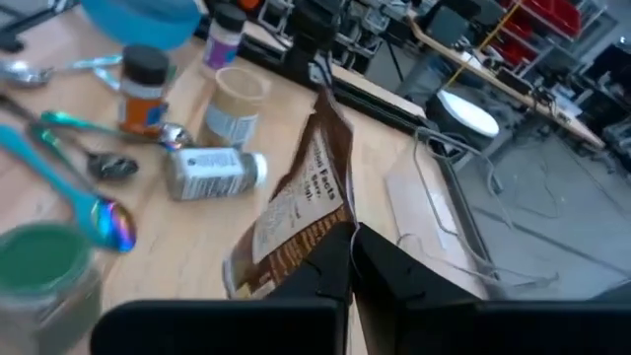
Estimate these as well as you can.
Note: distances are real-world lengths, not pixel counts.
Prompt: Distance between the spot at column 63, row 256 and the spot at column 484, row 226 please
Response: 255 cm

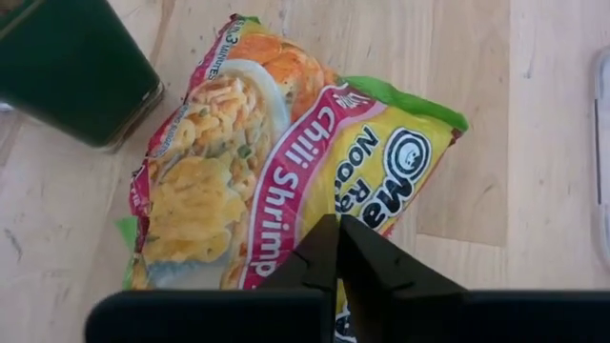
Prompt: Distance between the spot at column 537, row 231 and the spot at column 437, row 228 please
Response: 6 cm

